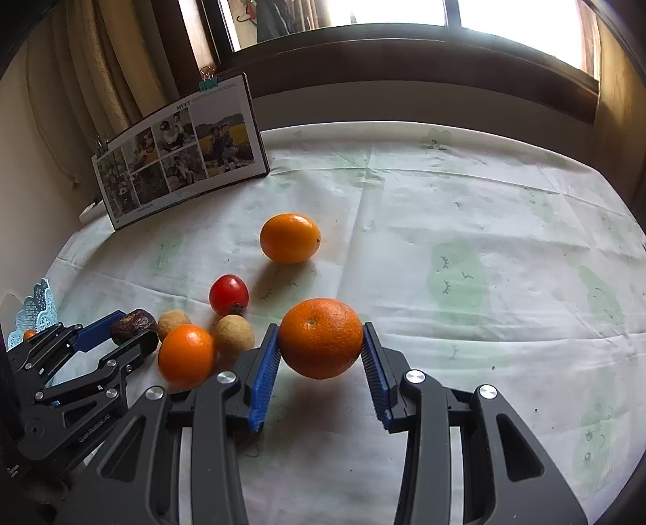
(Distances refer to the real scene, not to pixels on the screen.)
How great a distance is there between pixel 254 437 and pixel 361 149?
322 millimetres

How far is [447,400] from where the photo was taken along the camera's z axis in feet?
0.203

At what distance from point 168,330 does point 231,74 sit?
2.351 ft

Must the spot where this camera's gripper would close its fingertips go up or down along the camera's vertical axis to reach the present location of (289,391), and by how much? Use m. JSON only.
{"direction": "down", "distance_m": 0.033}

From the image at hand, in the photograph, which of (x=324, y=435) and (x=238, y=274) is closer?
(x=324, y=435)

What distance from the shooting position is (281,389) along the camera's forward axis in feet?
0.416

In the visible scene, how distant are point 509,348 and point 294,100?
2.218ft

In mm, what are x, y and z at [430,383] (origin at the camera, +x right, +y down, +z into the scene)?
(36, 38, 69)

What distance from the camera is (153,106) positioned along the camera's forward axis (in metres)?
0.520

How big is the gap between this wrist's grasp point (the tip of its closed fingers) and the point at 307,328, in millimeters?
30

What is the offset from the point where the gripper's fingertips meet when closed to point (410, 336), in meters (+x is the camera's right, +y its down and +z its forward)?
(0.050, 0.004, 0.004)

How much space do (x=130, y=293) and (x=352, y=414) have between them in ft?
0.788

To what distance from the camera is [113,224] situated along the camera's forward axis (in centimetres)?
31.1

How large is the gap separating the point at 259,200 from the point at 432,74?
529 mm

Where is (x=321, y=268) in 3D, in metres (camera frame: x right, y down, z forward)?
(0.000, 0.002, 0.180)

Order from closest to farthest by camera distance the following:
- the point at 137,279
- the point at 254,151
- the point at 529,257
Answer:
the point at 529,257, the point at 137,279, the point at 254,151

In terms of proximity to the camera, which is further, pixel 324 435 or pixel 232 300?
pixel 232 300

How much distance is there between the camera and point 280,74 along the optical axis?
19.85 inches

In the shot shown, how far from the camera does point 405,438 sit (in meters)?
0.096

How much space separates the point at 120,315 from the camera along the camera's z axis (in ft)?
0.504

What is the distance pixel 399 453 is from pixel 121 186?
0.457 metres

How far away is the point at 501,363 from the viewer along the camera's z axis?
4.21 inches

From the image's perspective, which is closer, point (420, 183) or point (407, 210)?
point (407, 210)

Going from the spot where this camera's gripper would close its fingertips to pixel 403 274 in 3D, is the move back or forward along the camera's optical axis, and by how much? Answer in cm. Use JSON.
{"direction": "forward", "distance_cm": 3.3}

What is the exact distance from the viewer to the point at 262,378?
0.079 m

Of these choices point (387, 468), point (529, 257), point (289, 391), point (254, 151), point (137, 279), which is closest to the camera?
point (387, 468)

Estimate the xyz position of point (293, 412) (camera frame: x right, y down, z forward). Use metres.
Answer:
(-0.015, 0.078, 0.117)
